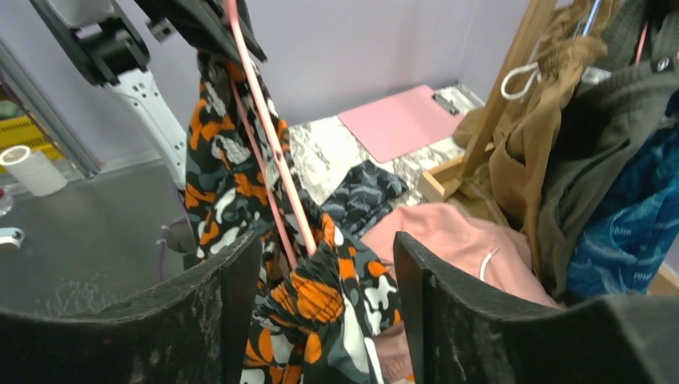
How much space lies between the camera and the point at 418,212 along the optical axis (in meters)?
0.632

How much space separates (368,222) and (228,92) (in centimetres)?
41.6

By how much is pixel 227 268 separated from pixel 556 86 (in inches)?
17.56

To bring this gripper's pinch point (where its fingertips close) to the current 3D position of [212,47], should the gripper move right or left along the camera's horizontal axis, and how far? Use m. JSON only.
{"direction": "left", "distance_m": 0.082}

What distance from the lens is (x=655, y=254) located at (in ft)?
1.185

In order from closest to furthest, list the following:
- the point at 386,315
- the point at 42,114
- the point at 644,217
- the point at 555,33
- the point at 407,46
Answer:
the point at 644,217 < the point at 386,315 < the point at 555,33 < the point at 42,114 < the point at 407,46

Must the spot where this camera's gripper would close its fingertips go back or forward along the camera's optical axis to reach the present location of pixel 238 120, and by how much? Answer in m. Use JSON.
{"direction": "forward", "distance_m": 0.127}

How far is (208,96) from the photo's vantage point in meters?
0.288

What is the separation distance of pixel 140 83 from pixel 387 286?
0.465 m

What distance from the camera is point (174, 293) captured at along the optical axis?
3.25 inches

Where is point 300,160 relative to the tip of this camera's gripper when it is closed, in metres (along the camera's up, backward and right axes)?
(0.101, -0.693, -0.093)

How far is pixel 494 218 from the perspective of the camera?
0.642m

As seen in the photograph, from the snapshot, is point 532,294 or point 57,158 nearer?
point 532,294

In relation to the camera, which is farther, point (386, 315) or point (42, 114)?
point (42, 114)

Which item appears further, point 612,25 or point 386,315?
point 612,25

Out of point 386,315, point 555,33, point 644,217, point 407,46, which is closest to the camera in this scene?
point 644,217

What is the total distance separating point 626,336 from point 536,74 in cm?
58.8

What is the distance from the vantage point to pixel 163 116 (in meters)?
0.543

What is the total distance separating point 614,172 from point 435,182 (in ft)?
1.266

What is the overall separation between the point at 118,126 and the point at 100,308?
0.398 m

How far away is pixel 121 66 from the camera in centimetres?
49.4

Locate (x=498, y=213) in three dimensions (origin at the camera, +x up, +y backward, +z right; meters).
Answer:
(-0.035, -0.636, 0.289)

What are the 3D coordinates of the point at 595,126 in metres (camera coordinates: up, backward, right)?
(0.084, -0.421, 0.311)

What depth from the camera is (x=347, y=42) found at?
856 mm

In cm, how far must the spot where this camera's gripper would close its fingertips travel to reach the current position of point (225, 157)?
18.7

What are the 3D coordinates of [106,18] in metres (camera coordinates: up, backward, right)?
(0.236, -0.461, -0.315)

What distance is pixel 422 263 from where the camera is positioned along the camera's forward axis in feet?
0.337
